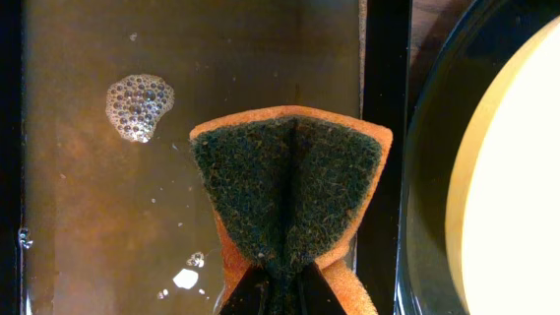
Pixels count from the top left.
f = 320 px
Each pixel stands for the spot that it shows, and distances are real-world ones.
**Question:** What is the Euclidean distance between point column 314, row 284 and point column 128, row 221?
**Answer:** 12.8 cm

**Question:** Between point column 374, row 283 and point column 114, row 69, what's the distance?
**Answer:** 17.0 cm

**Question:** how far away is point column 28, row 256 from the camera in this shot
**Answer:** 16.0 cm

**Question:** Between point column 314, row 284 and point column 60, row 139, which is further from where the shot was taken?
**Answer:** point column 60, row 139

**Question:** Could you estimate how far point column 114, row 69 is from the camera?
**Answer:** 16.1 cm

